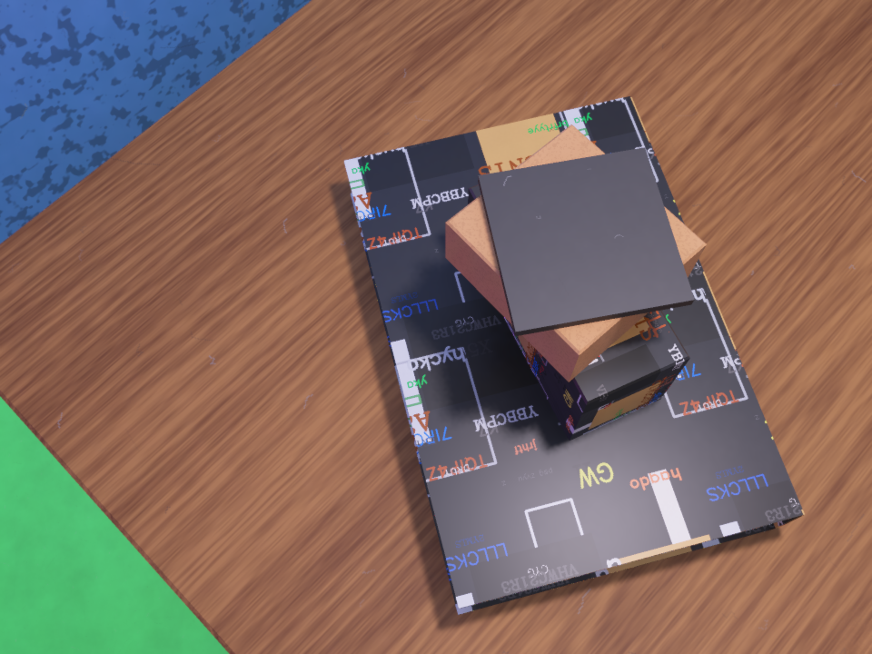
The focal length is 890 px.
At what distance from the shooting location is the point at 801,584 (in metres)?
0.349

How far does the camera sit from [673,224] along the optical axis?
293mm

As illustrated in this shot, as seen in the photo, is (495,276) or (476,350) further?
(476,350)

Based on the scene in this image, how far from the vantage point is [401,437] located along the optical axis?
37.4 centimetres

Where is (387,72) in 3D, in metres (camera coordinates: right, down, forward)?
(-0.024, -0.127, 0.446)

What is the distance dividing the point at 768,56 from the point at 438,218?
0.199 metres

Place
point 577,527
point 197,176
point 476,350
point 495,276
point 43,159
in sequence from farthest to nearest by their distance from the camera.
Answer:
point 43,159, point 197,176, point 476,350, point 577,527, point 495,276

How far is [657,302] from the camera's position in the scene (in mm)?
278

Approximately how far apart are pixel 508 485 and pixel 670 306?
9.9 centimetres

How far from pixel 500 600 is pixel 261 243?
0.189 m

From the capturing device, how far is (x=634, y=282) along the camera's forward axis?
0.281 m

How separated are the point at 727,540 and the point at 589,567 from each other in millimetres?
67

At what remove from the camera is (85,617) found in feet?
4.021

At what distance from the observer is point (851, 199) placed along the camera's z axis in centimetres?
41.4

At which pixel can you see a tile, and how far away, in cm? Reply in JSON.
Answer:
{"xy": [583, 242], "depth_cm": 28.7}

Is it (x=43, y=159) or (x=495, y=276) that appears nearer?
(x=495, y=276)

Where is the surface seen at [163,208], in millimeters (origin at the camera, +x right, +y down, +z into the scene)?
(-128, -55, 418)

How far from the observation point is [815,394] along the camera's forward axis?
0.379 meters
